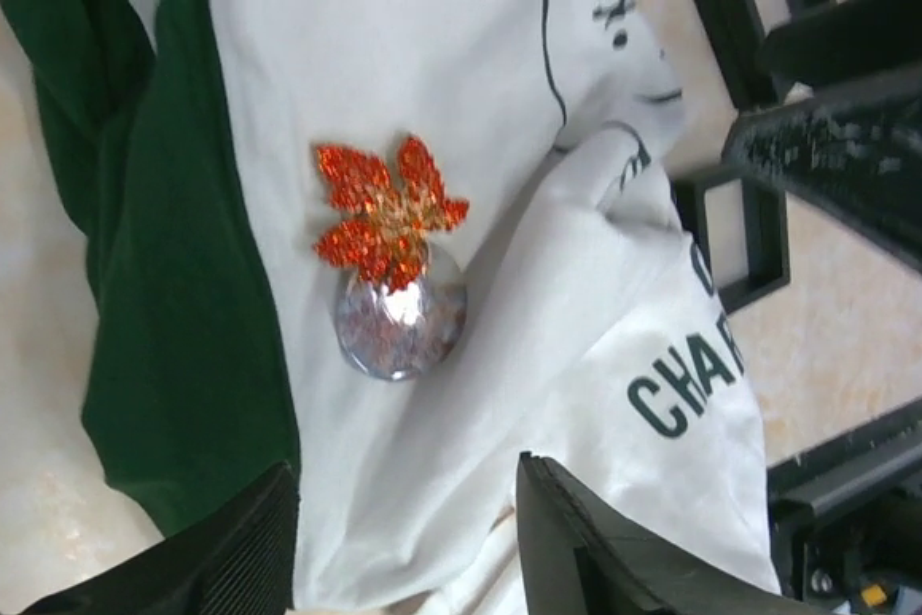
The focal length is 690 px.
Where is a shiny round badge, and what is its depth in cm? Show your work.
Location: (400, 327)
Opposite edges: (340, 345), (465, 292)
Apparent size = √((465 − 340)² + (345 − 292)²) = 136 px
True size ≈ 4.4 cm
Distance = focal length × true size / apparent size = 690 × 4.4 / 136 = 22.3 cm
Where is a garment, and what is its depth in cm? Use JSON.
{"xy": [531, 86], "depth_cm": 20.9}
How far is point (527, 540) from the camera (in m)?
0.141
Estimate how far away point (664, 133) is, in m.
0.234
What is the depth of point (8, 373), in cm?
19.8
